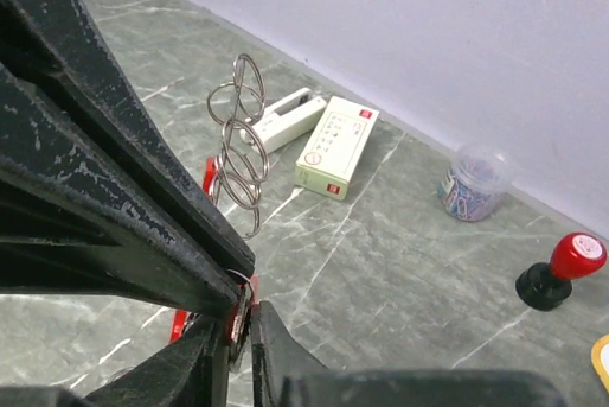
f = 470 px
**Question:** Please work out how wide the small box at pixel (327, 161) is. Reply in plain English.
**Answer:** About 0.055 metres, judging by the image.

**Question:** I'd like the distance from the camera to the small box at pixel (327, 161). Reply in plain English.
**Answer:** Approximately 0.462 metres.

